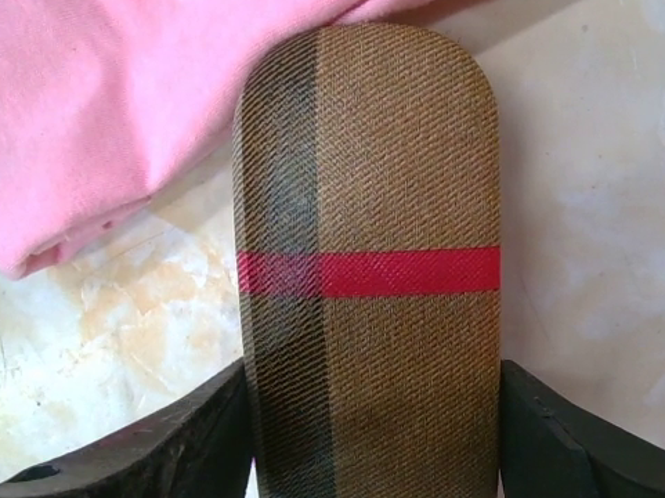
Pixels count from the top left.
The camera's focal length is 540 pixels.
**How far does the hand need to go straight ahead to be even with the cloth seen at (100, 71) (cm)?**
4.9 centimeters

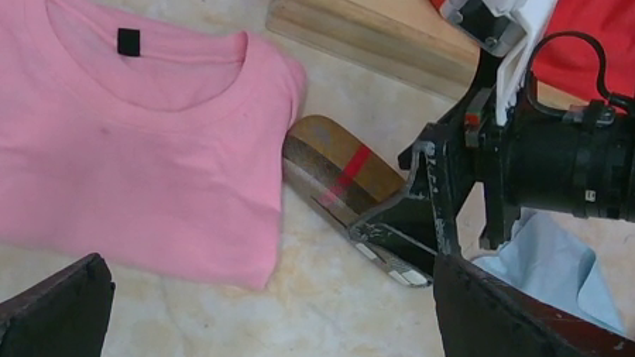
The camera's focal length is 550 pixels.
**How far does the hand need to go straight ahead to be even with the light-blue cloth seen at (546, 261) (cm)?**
18.0 centimeters

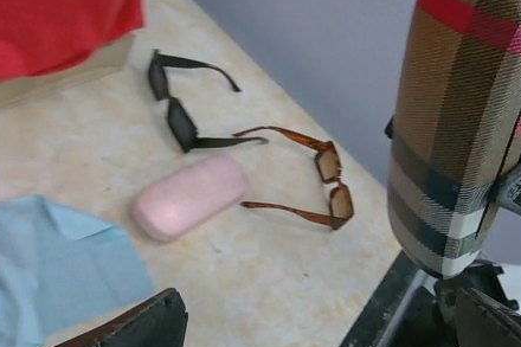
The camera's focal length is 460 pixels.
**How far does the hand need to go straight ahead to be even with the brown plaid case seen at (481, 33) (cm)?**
8.0 centimeters

